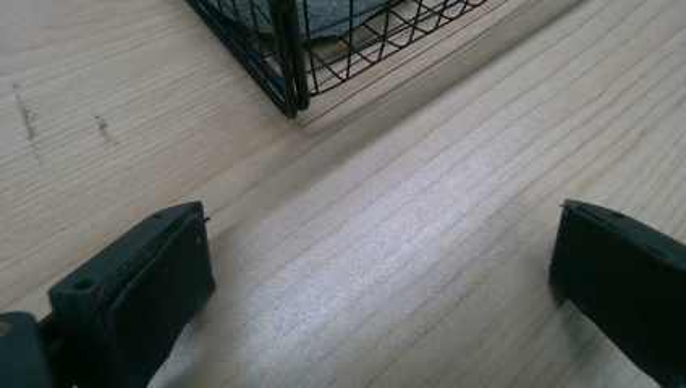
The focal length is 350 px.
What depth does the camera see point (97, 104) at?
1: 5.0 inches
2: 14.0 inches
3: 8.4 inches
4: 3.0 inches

1

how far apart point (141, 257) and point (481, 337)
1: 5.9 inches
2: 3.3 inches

2

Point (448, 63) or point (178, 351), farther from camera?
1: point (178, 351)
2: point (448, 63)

2

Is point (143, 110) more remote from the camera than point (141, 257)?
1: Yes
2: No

1

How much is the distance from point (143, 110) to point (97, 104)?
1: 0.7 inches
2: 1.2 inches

1

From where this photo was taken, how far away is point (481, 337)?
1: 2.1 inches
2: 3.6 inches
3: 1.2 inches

2

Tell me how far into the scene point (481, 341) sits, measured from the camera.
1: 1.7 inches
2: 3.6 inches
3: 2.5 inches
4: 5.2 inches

2

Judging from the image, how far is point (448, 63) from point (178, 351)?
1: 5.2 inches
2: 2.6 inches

1

